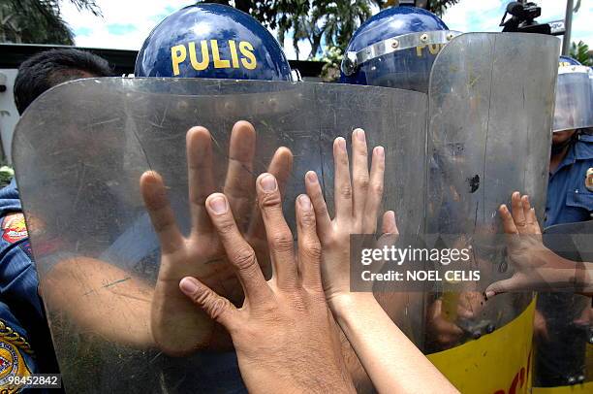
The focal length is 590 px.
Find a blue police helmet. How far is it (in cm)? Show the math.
Position in the image: (395, 49)
Edges: (340, 74), (446, 26)
Apparent span = sqrt((446 - 340)^2 + (74 - 26)^2) = 116 px
Real span ≈ 24.0 cm
Depth = focal length * real span / apparent span = 590 * 24.0 / 116 = 122.1 cm
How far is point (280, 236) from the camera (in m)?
0.62
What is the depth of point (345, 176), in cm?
66.4
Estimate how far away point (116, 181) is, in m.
0.62
